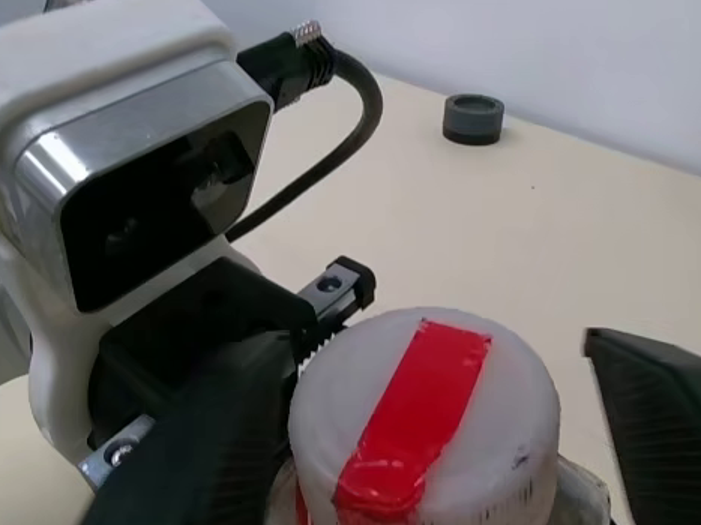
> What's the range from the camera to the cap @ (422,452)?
8.7 centimeters.
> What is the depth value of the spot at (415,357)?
10.1 centimeters.
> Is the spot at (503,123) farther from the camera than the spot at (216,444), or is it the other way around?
The spot at (503,123).
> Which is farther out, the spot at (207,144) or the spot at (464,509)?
The spot at (207,144).
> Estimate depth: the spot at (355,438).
9.1 centimeters.
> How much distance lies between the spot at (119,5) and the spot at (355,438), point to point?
8.4 centimeters.
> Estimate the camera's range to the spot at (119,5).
10.6 centimeters.
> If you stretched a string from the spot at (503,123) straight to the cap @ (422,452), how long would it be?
65.2 centimeters.
